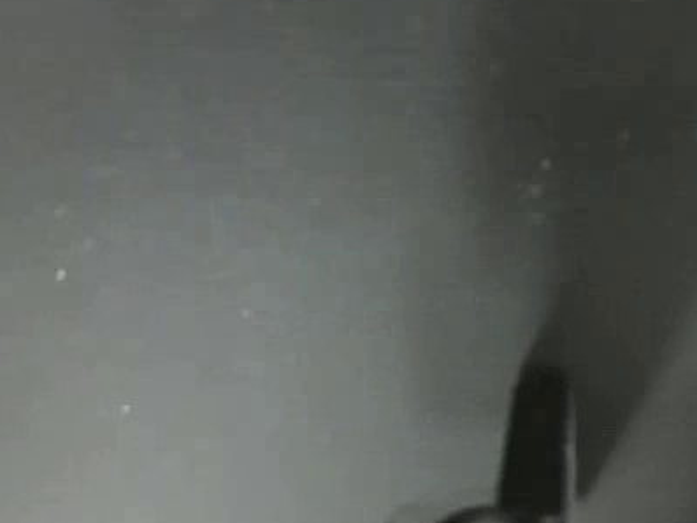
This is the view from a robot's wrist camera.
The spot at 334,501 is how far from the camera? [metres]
The spot at 334,501 sits about 0.17 m away.
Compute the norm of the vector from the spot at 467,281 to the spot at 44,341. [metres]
The distance is about 0.05 m.
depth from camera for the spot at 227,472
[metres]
0.17 m or so.
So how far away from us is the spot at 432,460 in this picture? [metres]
The camera is 0.17 m from the spot at 432,460.
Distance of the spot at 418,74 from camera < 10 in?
Yep.
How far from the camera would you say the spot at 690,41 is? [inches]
That's 6 in.
